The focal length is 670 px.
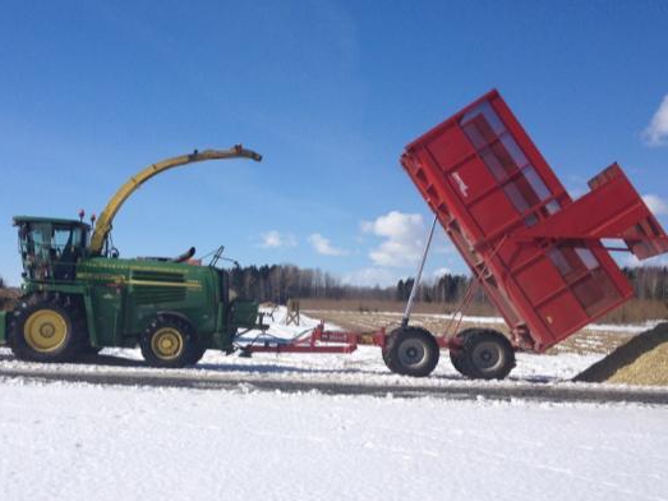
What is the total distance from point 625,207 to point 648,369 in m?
3.04

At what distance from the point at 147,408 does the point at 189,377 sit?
263 centimetres

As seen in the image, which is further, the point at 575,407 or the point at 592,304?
the point at 592,304

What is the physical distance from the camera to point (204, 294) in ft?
41.0

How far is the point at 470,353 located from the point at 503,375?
696 mm

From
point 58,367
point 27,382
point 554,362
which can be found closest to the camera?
point 27,382

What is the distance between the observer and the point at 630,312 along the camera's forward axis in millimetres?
53548

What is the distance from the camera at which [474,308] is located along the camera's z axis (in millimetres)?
55878

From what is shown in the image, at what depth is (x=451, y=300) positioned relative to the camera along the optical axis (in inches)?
3089

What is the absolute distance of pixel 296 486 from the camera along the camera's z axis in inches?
202

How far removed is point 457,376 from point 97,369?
21.0 feet

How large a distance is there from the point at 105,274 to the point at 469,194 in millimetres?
6825

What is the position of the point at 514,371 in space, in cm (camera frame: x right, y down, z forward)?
(432, 290, 1630)

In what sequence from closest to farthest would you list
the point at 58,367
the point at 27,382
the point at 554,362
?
the point at 27,382 < the point at 58,367 < the point at 554,362

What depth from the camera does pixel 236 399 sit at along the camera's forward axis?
28.9 feet

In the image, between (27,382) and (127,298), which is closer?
(27,382)

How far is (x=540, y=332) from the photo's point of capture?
38.8ft

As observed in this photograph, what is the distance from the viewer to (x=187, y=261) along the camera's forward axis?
13.0 m

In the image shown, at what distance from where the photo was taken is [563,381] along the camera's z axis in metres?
12.8

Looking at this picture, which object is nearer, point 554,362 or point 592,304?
point 592,304

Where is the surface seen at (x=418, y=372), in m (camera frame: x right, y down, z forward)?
(1.51, 2.20, 12.12)

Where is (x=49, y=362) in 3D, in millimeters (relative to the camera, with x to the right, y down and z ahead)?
(-5144, 2020, 11807)

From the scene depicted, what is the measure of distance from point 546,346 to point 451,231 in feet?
8.67
